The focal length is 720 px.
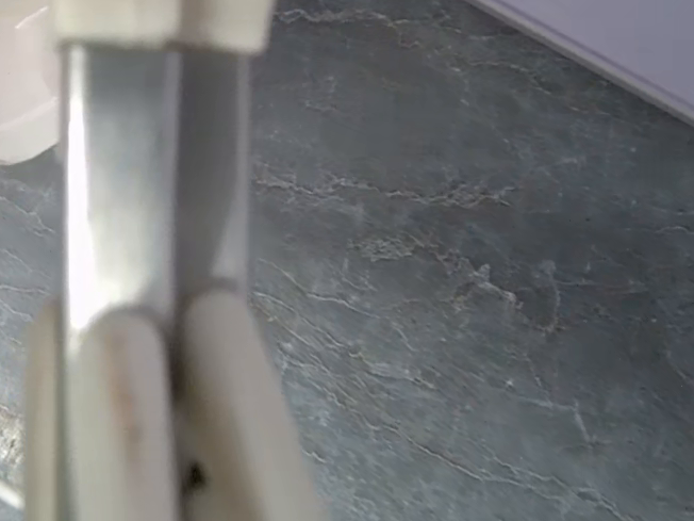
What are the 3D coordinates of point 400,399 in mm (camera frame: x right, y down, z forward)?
(18, 50, 317)

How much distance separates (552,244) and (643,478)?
0.291 feet

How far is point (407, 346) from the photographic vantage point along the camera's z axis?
31.8 cm

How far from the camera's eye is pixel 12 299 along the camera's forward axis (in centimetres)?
28.9

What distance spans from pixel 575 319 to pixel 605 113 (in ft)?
0.262

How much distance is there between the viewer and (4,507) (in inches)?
11.36

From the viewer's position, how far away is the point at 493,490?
0.324 meters

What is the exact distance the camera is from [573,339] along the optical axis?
32.9cm

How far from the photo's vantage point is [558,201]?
329mm

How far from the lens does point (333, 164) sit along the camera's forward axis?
313 millimetres

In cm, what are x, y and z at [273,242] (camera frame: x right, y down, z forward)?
(-3.2, -0.8, 30.8)

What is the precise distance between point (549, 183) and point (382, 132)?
0.069m

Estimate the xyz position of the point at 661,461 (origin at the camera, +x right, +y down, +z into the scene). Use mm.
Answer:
(113, 69, 335)

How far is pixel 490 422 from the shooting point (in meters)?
0.323

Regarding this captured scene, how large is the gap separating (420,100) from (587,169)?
70mm

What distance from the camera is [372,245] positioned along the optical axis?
0.316 metres

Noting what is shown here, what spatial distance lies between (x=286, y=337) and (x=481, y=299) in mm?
80

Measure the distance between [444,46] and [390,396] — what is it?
139 millimetres
